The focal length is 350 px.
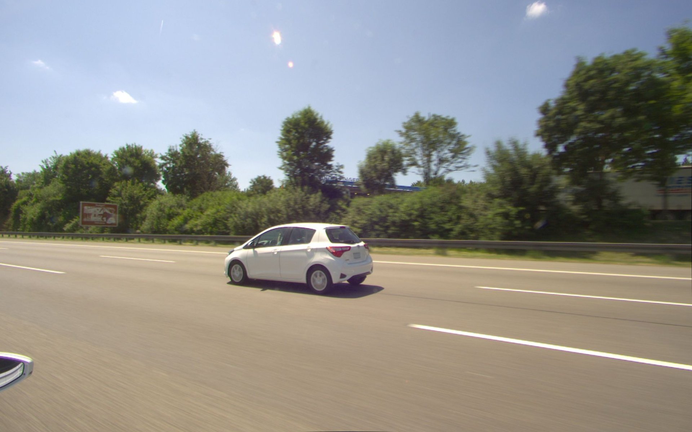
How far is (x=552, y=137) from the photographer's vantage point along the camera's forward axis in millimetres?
22218

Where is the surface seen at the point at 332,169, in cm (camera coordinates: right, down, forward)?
(-124, -458, 3152)

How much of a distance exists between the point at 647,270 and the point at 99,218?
146 ft

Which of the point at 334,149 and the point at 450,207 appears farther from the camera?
the point at 334,149

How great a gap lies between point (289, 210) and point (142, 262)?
48.1ft

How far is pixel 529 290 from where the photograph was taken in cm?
787

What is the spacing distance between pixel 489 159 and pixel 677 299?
1584 centimetres

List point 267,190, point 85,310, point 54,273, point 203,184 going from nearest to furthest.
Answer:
point 85,310 → point 54,273 → point 267,190 → point 203,184

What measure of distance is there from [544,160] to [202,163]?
117 feet

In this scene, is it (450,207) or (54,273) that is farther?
(450,207)

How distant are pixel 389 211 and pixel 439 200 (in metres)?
3.47

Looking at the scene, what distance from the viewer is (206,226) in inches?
1333

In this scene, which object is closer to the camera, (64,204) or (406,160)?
(406,160)

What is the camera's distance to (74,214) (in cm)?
4705

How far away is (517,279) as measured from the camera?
941cm

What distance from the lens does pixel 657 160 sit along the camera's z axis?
1904 cm

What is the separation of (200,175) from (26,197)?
127 feet

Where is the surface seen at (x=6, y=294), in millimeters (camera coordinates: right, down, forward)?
(-7339, 1494, 7644)

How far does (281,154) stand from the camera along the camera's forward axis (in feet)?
108

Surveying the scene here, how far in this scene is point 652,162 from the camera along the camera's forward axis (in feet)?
74.8

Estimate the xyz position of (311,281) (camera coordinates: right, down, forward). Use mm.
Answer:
(-751, 1217, 7630)

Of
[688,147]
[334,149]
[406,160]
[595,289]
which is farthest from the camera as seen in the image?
[334,149]

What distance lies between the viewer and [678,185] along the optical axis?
24.2 metres
